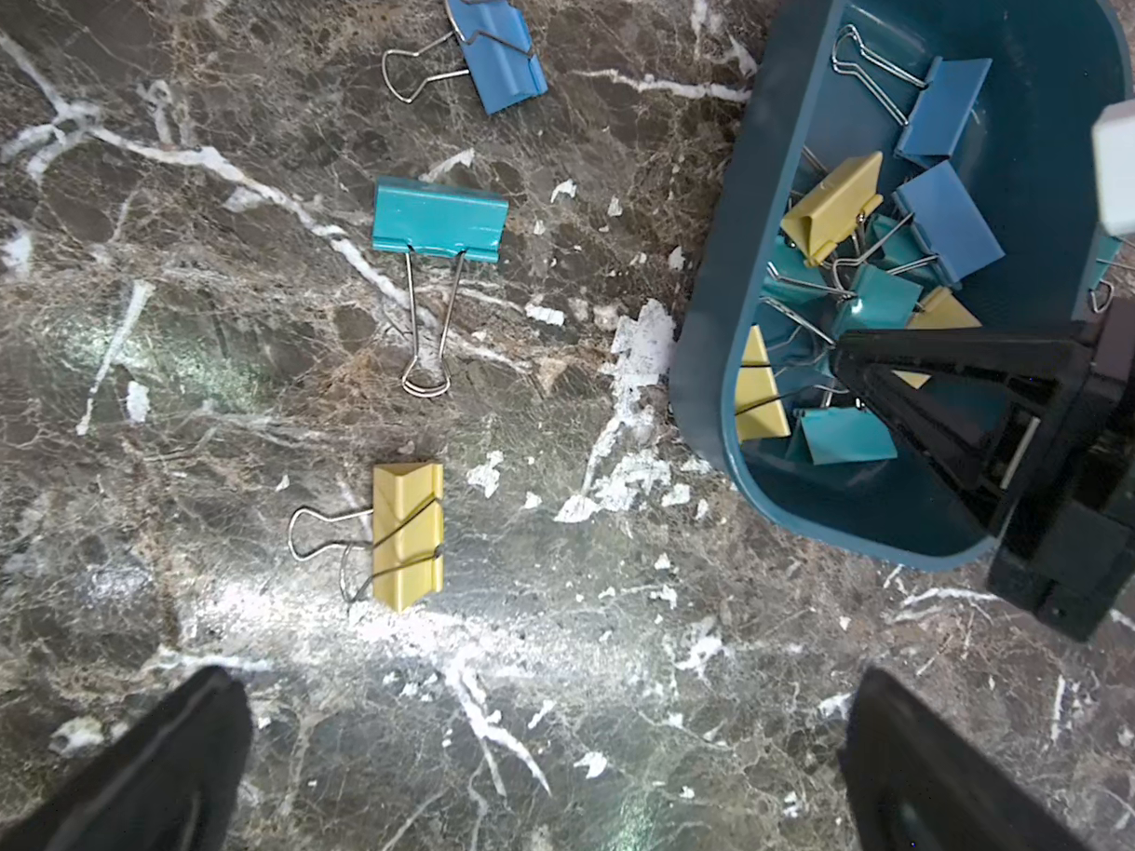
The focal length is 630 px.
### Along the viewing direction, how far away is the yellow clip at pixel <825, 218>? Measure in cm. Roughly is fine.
~28 cm

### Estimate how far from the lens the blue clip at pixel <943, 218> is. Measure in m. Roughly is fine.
~0.30 m

